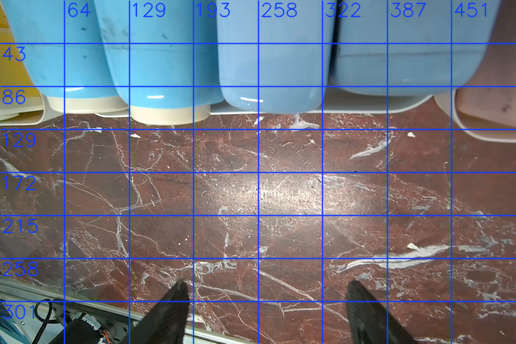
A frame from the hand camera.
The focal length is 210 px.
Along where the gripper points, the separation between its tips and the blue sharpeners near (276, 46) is 4.2 cm.
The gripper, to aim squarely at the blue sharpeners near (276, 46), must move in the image up.
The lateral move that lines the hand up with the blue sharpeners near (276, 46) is 0.4 cm right.
